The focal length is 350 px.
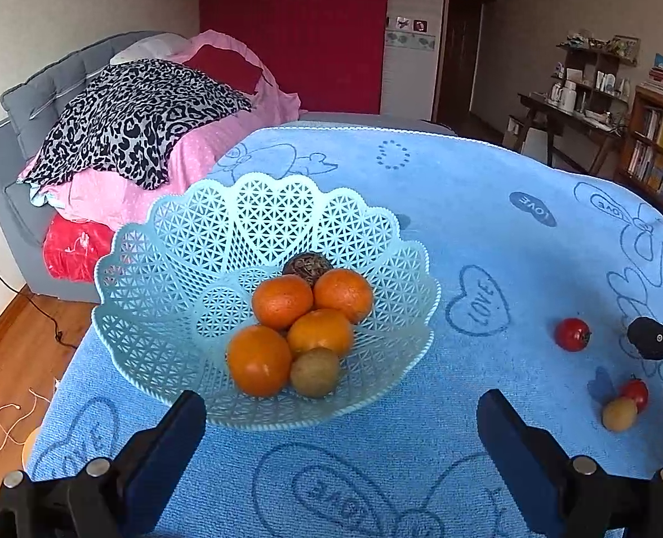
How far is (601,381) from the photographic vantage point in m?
0.202

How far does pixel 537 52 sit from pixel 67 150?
13.530 feet

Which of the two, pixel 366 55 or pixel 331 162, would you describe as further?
pixel 366 55

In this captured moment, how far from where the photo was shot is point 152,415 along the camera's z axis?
0.564 feet

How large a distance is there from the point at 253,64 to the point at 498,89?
3483mm

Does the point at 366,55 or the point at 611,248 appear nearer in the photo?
the point at 611,248

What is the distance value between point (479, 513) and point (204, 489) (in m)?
0.145

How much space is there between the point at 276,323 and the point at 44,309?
1.687 meters

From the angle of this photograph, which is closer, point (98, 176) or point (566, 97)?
point (98, 176)

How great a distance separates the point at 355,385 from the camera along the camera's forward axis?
17.5cm

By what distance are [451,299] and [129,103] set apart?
1.264 m

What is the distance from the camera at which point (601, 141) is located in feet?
4.999

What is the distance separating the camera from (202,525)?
12.6 cm

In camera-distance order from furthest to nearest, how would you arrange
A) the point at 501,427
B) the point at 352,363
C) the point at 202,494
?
the point at 352,363 > the point at 202,494 > the point at 501,427

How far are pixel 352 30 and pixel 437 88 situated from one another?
1.103 metres

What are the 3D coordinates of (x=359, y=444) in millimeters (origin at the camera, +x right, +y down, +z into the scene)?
(15, 97, 173)

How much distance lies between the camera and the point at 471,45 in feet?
14.154

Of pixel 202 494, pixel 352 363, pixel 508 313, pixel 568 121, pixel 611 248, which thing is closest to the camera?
pixel 202 494

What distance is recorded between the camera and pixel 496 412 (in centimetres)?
8.8

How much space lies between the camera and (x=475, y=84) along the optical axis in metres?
4.572

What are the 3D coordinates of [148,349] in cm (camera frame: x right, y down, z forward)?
(-10.9, 4.6, 18.1)

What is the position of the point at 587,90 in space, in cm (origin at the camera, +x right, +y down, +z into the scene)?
(191.6, -142.1, 183.9)

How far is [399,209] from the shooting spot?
37.1 centimetres
